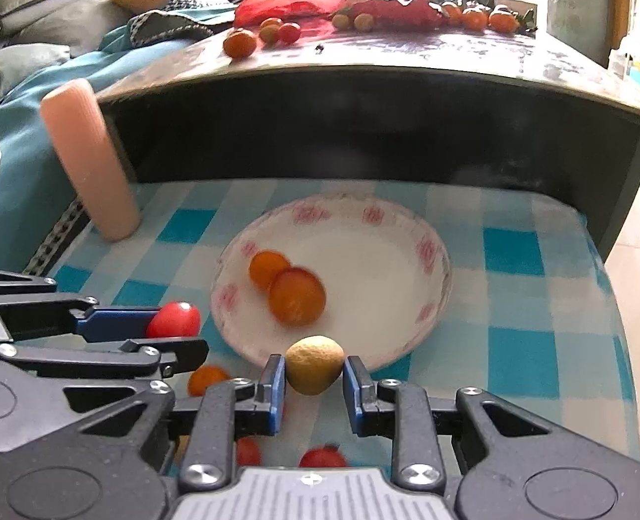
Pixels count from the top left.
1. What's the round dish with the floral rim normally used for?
It's a plate, normally used for serving or holding food.
2. The red cherry tomato at pixel column 173, row 320 nearer to the lens than the pink cylinder at pixel column 90, row 162? (Y/N)
Y
3. Please verify whether the lens is less than 100 millimeters from pixel column 231, row 314. (Y/N)
N
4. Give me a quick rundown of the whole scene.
A gripper is in the foreground over a checked cloth, with a small round item between its fingertips and a second gripper coming in from the left. Behind them is a plate with a couple of round fruits on it, with more scattered on the cloth. Further back is a raised surface with more small fruits and something red on top.
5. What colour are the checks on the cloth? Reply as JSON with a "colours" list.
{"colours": ["teal", "white"]}
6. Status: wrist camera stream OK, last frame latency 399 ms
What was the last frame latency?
The last frame latency was 399 ms.
7. which is nearer, pixel column 17, row 394 or the small yellow-brown fruit at pixel column 314, row 364
pixel column 17, row 394
